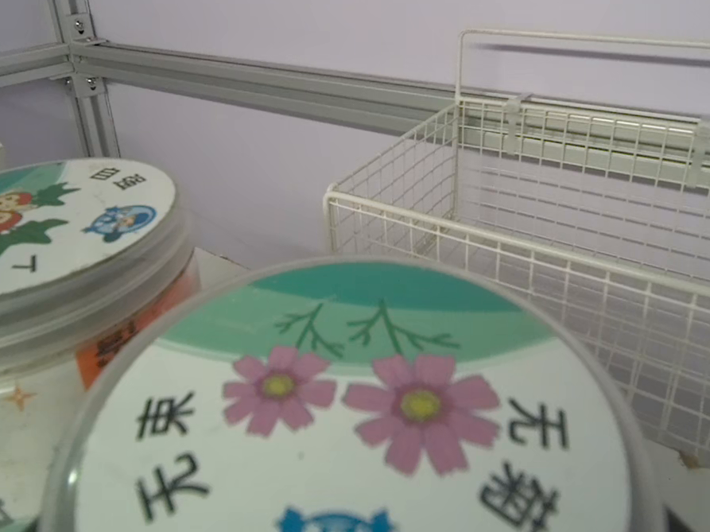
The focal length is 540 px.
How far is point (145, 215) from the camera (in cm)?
13.8
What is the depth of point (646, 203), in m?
0.325
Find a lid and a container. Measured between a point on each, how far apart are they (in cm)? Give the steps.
Lid: at (40, 249), depth ≈ 12.5 cm
Container: at (352, 474), depth ≈ 6.7 cm
Offset across the image ≈ 7.5 cm
Depth offset = 12.5 - 6.7 = 5.8 cm
Straight-line distance = sqrt(offset across the image^2 + depth offset^2) = sqrt(7.5^2 + 5.8^2) = 9.5 cm
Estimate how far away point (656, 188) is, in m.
0.319
